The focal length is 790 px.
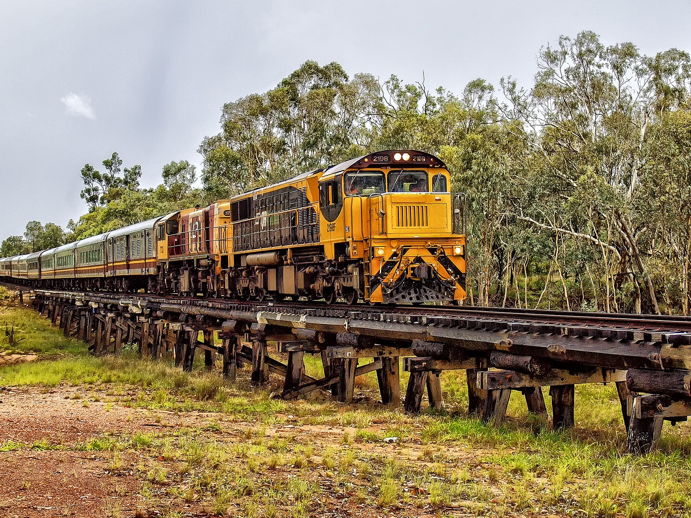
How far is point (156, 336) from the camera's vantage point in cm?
2682

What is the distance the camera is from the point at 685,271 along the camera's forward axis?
30257 mm

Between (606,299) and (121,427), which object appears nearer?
(121,427)

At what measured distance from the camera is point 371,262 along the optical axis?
16.3m

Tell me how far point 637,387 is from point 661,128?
2684 cm

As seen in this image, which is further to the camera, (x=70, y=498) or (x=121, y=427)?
(x=121, y=427)

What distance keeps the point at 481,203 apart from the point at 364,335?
2394 cm

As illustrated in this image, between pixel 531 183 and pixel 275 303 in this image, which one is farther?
pixel 531 183

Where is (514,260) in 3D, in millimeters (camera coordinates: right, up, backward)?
(9608, -101, -45189)

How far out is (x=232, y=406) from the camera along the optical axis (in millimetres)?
15307

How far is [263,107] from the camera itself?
5292 centimetres

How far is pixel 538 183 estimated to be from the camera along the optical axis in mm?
36452

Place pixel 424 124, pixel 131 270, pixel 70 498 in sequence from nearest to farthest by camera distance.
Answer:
pixel 70 498
pixel 131 270
pixel 424 124

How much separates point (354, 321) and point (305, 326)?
1.66m

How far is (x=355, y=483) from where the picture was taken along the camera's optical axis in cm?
846

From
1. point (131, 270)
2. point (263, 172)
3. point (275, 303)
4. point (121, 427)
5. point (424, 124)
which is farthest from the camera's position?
point (263, 172)

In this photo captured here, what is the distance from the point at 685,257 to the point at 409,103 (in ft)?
83.1

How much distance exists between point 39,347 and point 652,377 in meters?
32.4

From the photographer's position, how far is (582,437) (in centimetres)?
1081

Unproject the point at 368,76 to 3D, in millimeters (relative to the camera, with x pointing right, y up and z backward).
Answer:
(1471, 11805, -51200)

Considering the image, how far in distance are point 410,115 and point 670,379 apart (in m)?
37.5

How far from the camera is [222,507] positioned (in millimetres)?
7492

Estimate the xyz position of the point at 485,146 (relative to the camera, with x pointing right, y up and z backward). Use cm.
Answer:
(648, 523, -3681)
